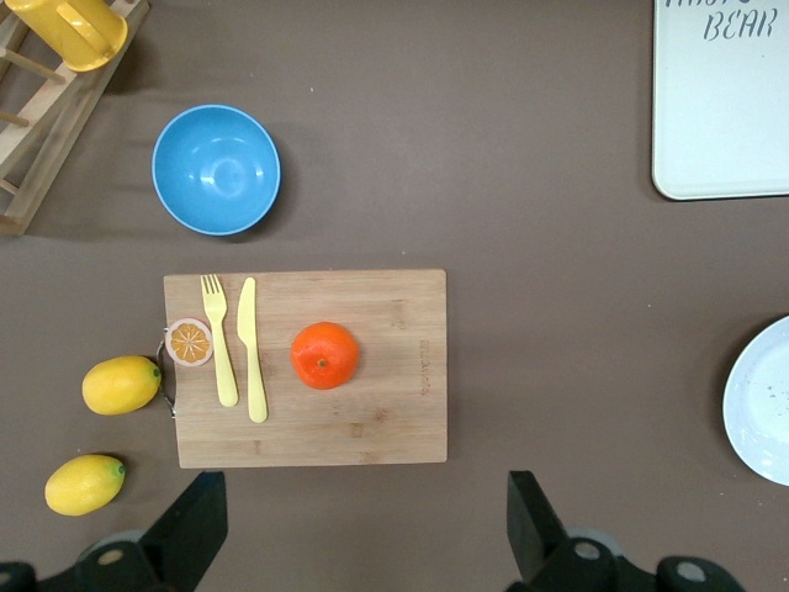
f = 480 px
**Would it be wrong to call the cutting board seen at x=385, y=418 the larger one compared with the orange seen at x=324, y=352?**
no

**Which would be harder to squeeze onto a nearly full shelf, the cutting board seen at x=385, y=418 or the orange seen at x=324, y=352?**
the cutting board

